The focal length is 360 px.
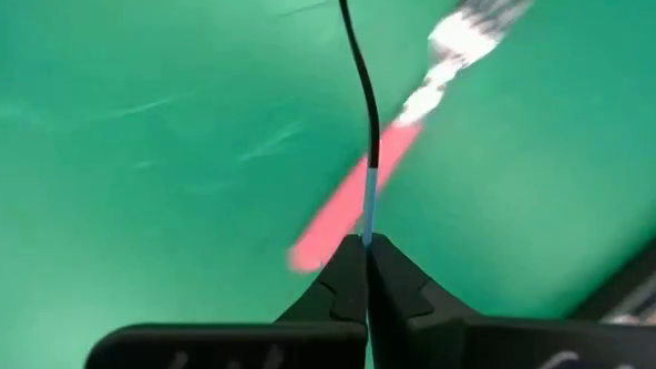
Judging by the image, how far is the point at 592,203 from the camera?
202 millimetres

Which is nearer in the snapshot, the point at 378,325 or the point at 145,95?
the point at 378,325

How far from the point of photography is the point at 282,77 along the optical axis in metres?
0.19

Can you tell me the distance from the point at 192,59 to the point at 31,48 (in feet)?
0.28

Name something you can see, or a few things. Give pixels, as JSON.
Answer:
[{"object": "thin teal-blue-handled fork", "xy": [370, 200]}]

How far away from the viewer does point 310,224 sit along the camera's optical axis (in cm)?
20.8

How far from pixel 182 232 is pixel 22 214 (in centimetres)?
9.6

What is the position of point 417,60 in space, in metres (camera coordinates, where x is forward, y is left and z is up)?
(0.186, -0.046, 0.064)

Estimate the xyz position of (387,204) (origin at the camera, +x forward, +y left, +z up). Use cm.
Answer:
(20.5, -3.3, -1.1)

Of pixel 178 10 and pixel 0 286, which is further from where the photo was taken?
pixel 0 286

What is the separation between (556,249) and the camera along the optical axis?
209mm

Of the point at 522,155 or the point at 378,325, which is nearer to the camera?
the point at 378,325

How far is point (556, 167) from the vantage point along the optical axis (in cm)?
19.8

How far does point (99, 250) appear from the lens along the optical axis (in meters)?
0.21

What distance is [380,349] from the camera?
0.08 m

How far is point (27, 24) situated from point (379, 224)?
21.5 cm

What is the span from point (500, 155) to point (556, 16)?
0.240 ft

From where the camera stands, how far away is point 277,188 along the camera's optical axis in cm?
20.3
